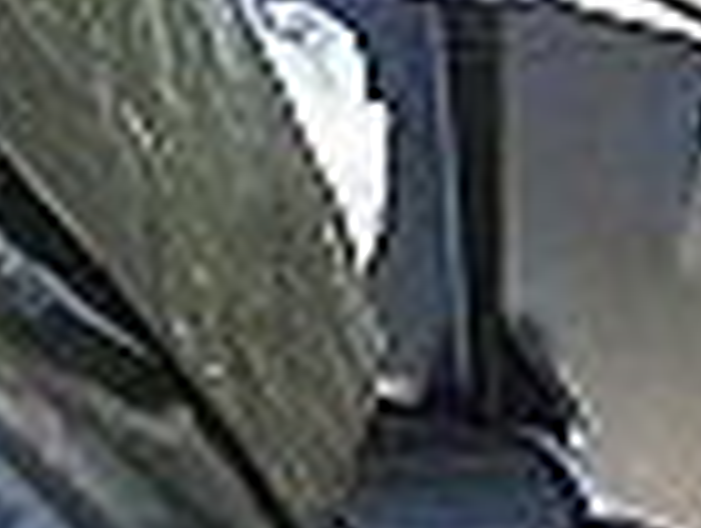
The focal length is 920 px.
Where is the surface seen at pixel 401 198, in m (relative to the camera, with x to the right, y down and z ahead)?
(0.027, -0.038, 0.554)

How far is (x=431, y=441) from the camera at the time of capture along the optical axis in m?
0.456

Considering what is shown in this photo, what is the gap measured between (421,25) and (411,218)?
0.390ft

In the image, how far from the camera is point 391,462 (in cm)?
42.5

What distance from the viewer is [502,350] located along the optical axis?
53.8 centimetres

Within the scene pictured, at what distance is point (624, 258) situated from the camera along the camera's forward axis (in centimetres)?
58.9

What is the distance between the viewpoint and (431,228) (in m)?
0.559

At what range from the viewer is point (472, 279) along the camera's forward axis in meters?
0.550

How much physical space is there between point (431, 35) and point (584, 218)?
0.140 metres

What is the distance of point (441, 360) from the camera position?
548 mm

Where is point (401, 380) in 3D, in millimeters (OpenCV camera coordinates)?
(27, 67, 541)

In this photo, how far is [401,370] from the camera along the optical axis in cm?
54.2

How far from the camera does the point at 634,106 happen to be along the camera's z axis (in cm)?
59.8

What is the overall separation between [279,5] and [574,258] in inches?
8.84

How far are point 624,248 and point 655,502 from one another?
0.154 m

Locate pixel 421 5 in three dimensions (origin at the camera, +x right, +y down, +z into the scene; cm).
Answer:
(3.9, -15.6, 58.2)
